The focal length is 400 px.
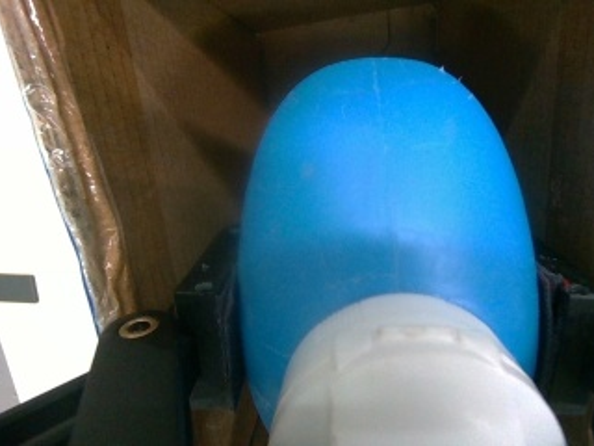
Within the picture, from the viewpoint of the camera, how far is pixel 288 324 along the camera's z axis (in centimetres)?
7.1

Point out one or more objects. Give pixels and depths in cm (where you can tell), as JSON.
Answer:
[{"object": "white cap", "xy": [413, 381]}, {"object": "blue bottle", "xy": [385, 214], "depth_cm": 6.3}]

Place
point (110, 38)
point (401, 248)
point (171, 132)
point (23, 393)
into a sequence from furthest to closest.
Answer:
point (23, 393) > point (171, 132) > point (110, 38) > point (401, 248)

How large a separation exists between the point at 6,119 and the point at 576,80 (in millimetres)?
304

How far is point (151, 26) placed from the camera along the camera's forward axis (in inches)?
4.09

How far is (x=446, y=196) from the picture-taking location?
6.4cm

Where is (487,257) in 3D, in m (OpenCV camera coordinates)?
(0.032, 0.006, 0.065)

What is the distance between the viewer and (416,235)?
63 millimetres

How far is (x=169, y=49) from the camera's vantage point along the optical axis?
11.4 centimetres

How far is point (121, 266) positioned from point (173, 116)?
0.054 metres

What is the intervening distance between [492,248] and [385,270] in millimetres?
20

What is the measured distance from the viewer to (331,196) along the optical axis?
66mm

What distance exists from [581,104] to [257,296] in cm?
7.5

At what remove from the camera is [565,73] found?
0.083m

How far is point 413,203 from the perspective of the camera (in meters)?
0.063

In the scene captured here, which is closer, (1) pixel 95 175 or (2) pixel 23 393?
(1) pixel 95 175

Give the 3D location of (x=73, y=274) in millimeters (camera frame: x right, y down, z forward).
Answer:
(-153, 35, 291)

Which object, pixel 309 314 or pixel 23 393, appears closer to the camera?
pixel 309 314
